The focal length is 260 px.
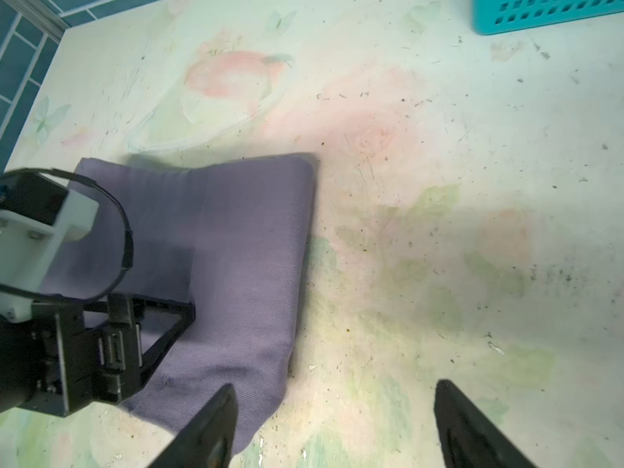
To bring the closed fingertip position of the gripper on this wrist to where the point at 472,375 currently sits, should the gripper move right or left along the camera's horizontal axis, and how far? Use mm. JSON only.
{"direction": "right", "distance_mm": 116}

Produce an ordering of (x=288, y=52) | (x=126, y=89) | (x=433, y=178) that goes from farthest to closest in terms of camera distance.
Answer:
(x=126, y=89) > (x=288, y=52) > (x=433, y=178)

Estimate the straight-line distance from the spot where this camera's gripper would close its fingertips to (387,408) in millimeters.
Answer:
145

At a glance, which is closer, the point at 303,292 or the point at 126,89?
the point at 303,292

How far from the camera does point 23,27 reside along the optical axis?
546mm

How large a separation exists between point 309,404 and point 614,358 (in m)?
0.226

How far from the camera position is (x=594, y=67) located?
21.8cm

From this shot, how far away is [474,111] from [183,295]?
0.329 m

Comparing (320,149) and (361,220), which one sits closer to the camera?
(361,220)

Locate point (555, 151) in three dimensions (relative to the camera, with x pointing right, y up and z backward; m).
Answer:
(0.208, 0.066, -0.211)

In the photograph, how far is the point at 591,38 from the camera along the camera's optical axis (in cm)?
22.6

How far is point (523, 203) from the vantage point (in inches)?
8.22

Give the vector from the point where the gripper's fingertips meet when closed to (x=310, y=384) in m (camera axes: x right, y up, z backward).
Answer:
(-0.007, -0.070, -0.135)

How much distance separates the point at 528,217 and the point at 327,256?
0.568ft

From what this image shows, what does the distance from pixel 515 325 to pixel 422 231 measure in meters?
0.097

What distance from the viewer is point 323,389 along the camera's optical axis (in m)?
0.223

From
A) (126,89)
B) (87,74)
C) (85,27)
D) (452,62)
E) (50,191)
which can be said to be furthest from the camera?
(85,27)

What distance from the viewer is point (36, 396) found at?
16.7 centimetres

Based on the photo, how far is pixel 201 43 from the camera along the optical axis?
0.427 m

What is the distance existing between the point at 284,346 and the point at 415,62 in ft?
0.990

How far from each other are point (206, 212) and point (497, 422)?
30.9 centimetres

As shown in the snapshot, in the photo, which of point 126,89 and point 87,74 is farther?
point 87,74

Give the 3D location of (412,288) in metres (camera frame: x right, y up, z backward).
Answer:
(0.088, -0.045, -0.221)

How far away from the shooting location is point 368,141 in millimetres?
276

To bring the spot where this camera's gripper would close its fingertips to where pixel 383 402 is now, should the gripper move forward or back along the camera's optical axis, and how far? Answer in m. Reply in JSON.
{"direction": "forward", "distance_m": 0.112}

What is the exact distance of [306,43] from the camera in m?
0.349

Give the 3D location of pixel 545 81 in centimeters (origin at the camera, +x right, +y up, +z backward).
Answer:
(21.4, 13.1, -23.0)
